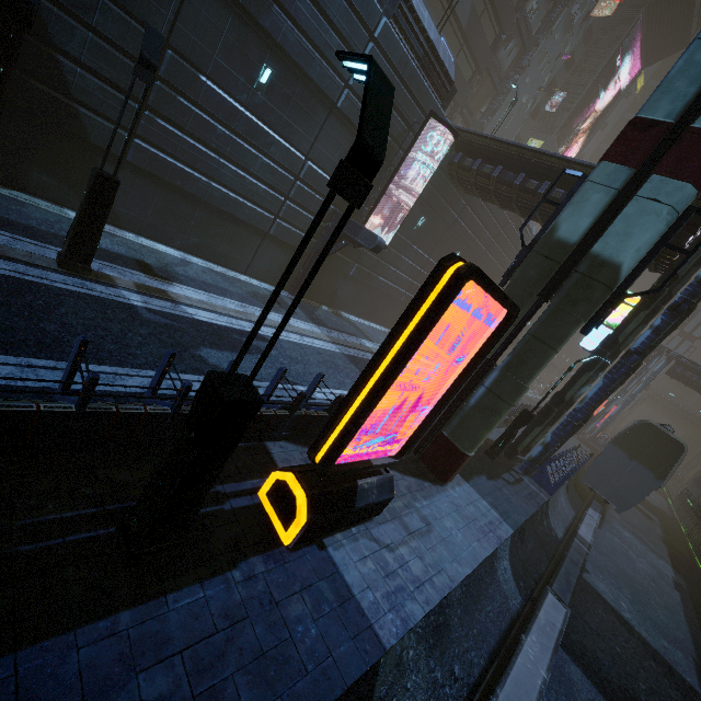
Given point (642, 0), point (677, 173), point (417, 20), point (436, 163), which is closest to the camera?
point (677, 173)

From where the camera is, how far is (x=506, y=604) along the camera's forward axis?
8.73 metres

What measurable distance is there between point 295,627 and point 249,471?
99.3 inches

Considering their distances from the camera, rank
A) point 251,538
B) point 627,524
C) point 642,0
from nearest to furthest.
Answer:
point 251,538, point 627,524, point 642,0

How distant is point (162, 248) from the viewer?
13656mm

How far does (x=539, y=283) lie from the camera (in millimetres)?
9078

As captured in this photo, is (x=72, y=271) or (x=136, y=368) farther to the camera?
(x=72, y=271)

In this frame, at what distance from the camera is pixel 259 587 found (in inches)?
182

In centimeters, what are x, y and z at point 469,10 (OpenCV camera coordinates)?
(875, -2503, 2580)

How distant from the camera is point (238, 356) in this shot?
11.2 ft

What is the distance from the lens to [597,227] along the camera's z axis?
834 cm

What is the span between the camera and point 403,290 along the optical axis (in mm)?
25047

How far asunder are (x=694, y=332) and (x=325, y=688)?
69.7 m

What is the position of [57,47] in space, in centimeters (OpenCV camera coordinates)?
(-791, -817, 946)

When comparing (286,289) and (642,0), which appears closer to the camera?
(286,289)

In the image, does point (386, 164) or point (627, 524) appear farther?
point (627, 524)

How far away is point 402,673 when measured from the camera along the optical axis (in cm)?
532

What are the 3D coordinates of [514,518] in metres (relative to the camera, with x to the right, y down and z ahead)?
(5.08, 5.21, 10.87)

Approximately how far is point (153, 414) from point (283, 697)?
12.5ft

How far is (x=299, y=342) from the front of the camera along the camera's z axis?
13.4 metres

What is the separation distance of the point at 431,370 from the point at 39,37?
21.3 m

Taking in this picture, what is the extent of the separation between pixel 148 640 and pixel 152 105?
548 inches

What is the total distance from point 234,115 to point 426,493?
558 inches
